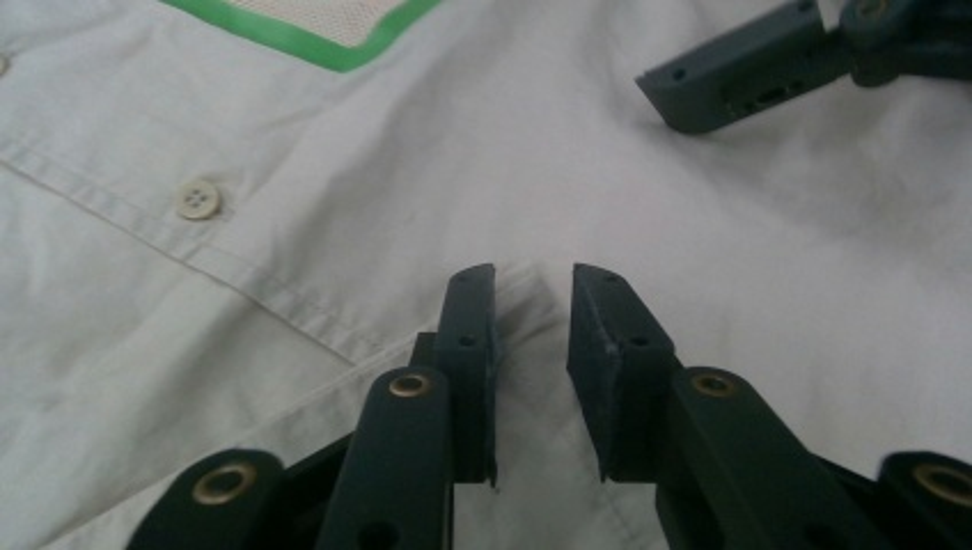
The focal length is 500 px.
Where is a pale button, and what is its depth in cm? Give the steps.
Location: (198, 200)
Edges: (177, 198), (221, 198)
Size in pixels = 221 - 177 = 44 px
Physical size: about 1.1 cm
Distance = focal length * physical size / size in pixels = 500 * 1.1 / 44 = 12.5 cm
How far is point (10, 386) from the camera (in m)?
0.10
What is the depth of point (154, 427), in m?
0.10
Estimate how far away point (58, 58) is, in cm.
13.5
